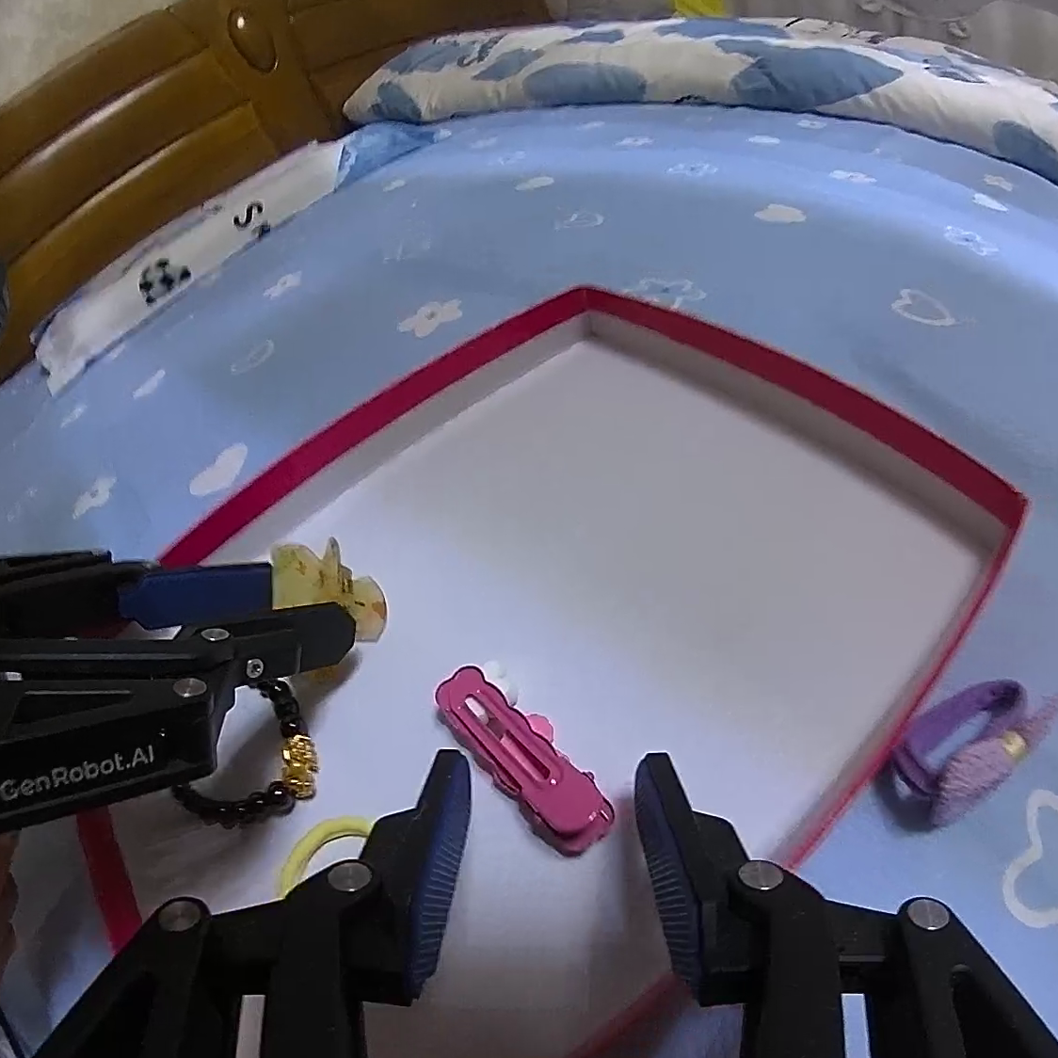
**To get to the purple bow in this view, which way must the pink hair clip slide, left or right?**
Right.

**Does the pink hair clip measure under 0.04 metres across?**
Yes.

